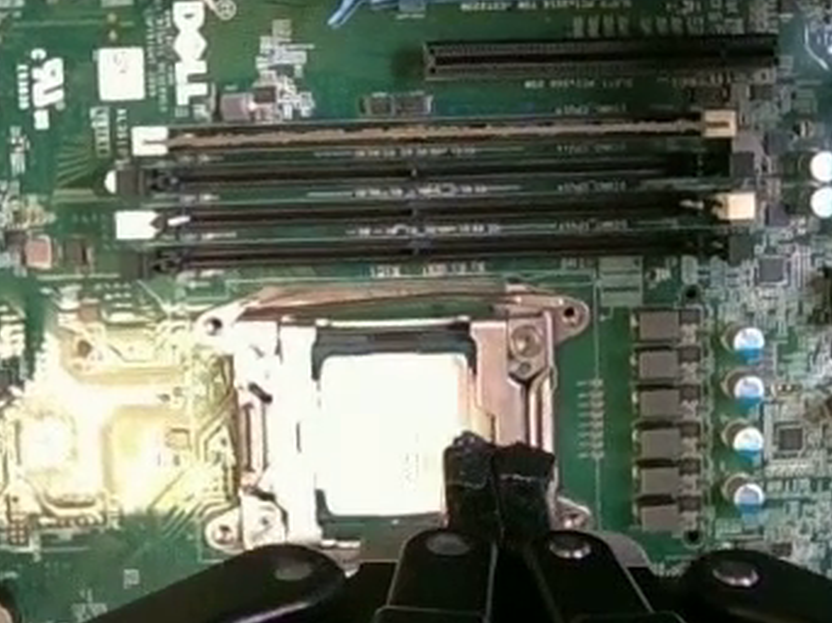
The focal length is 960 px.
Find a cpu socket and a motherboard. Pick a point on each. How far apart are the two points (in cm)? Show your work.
Cpu socket: pixel (356, 388), depth ≈ 24.5 cm
Motherboard: pixel (339, 130), depth ≈ 24.2 cm
Offset across the image ≈ 6.6 cm
Depth offset = 24.5 - 24.2 = 0.3 cm
Straight-line distance = √(offset across the image² + depth offset²) = √(6.6² + 0.3²) = 6.6 cm
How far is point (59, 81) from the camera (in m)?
0.247
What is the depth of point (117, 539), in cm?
25.5
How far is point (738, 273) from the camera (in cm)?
25.3
